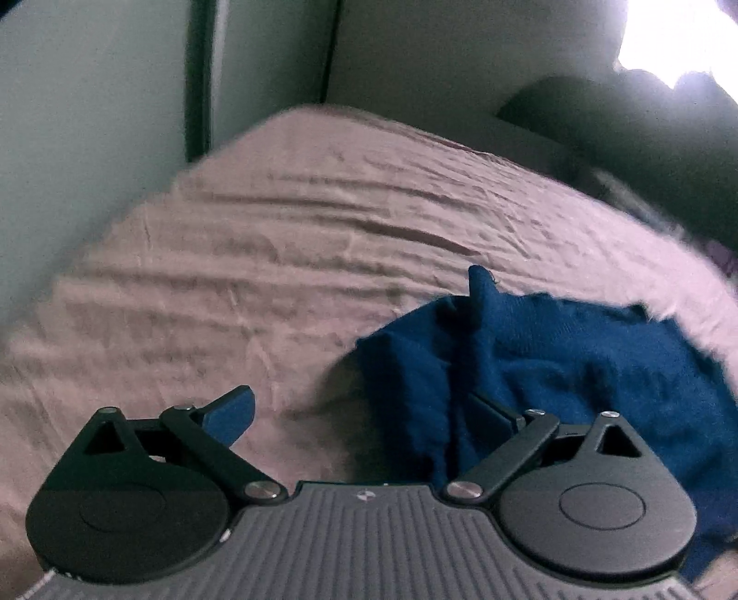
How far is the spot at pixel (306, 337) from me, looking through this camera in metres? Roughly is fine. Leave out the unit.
0.20

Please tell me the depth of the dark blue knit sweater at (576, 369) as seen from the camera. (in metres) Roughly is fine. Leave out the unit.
0.19

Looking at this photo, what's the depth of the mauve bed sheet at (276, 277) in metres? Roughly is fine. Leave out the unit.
0.23

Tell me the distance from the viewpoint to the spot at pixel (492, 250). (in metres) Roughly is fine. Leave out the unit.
0.32

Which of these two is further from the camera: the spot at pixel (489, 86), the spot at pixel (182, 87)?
spot at pixel (489, 86)

